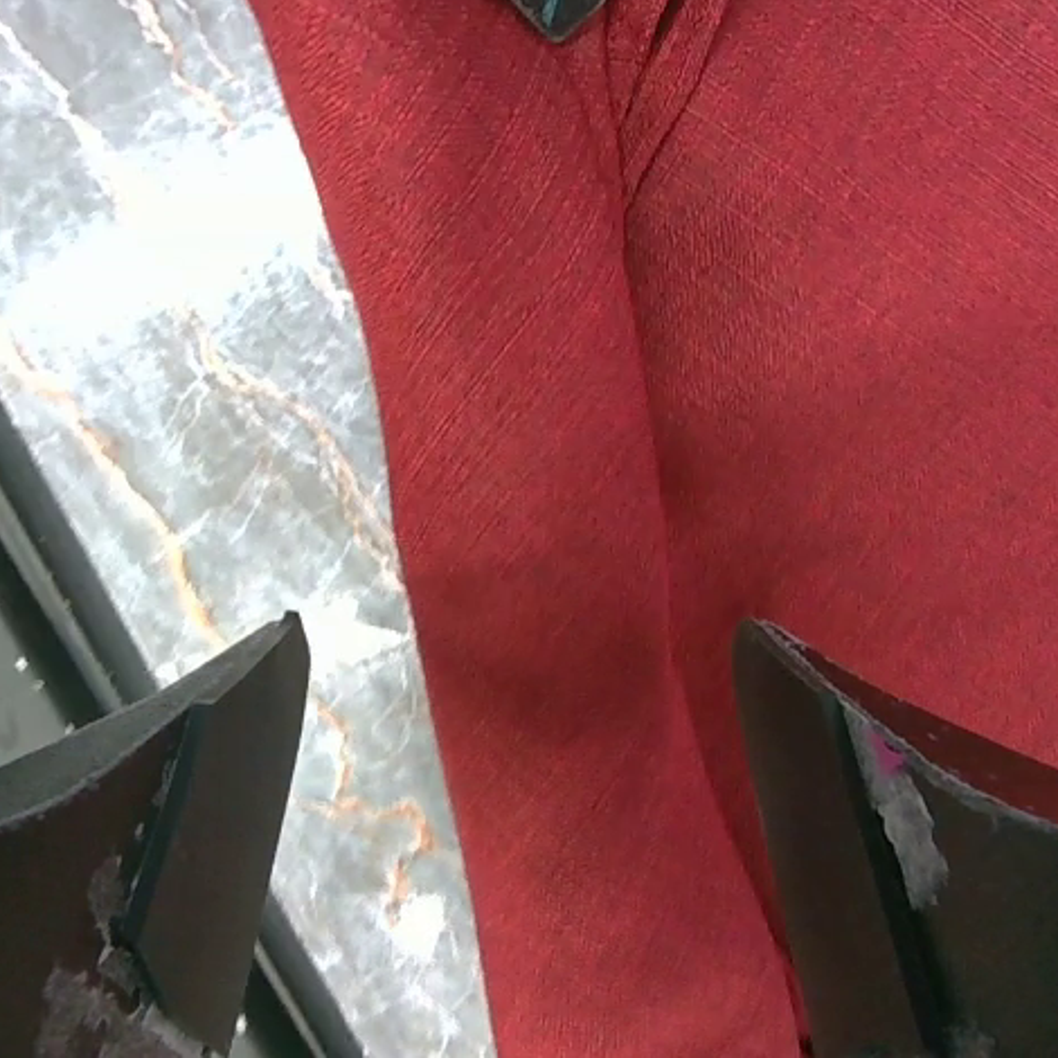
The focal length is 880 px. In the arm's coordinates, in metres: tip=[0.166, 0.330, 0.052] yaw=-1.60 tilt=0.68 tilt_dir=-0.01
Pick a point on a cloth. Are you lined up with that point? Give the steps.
Cloth: pixel (816, 305)
Going straight down, the gripper lands at: (519, 613)
Error right in the picture ≈ 0.059 m
Error up in the picture ≈ 0.058 m
Picture right, in the arm's axes = (cos(yaw), sin(yaw)) = (cos(-1.60), sin(-1.60)) = (-0.029, -1.000)
Picture up, in the arm's axes = (-sin(yaw), cos(yaw)) = (1.000, -0.029)
Move = error right · picture right + error up · picture up = 0.059 · (-0.029, -1.000) + 0.058 · (1.000, -0.029) = (0.056, -0.061) m
Target = tip + move = (0.166, 0.330) + (0.056, -0.061) = (0.222, 0.269) m
Distance to move = √(0.056² + (-0.061)²) = 0.083 m
Lined up (within 0.02 m)? 0.083 ≥ 0.02, so no
